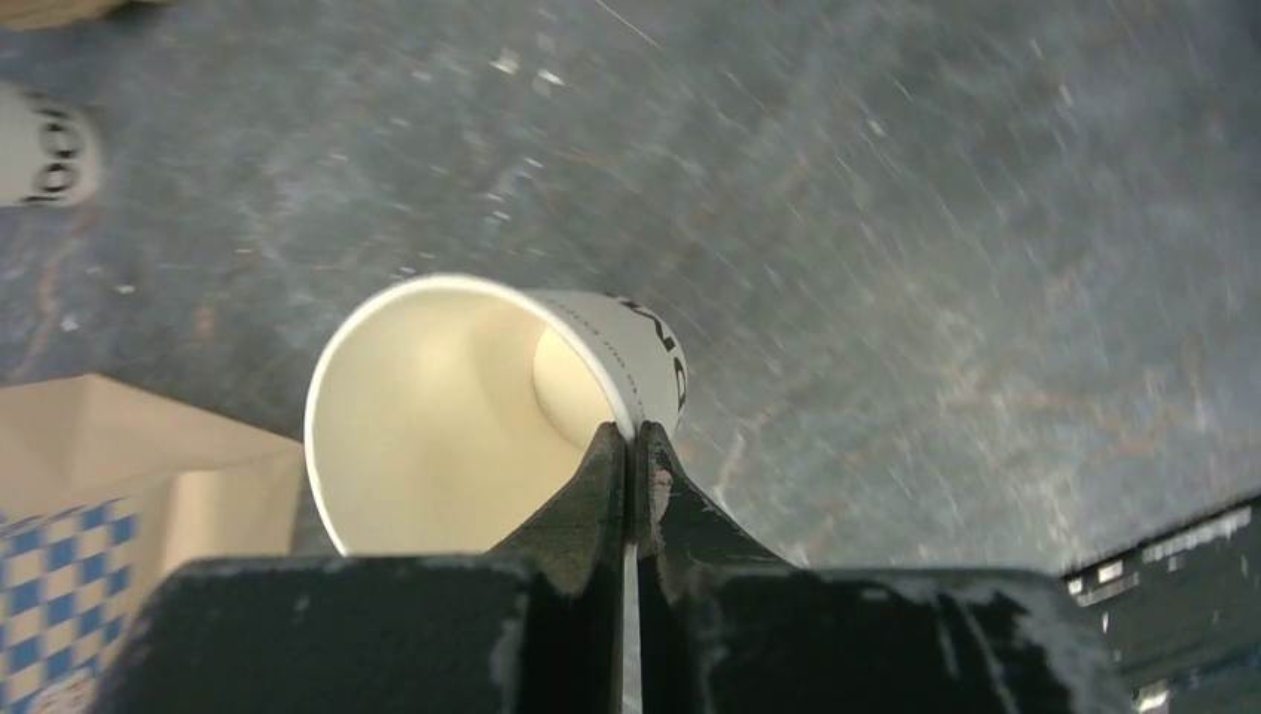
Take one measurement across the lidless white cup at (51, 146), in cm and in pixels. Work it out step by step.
Real size ≈ 5.6 cm
Opposite edges: (51, 100), (51, 204)
Size in the image = 204 - 100 = 104 px
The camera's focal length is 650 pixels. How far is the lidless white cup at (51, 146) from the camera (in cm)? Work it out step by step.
Depth = focal length · real size / size in the image = 650 · 5.6 / 104 = 35.0 cm
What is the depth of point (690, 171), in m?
0.31
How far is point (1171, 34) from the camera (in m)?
0.27
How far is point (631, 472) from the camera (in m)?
0.12
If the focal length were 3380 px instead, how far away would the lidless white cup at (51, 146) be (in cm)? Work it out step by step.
Depth = focal length · real size / size in the image = 3380 · 5.6 / 104 = 182.0 cm
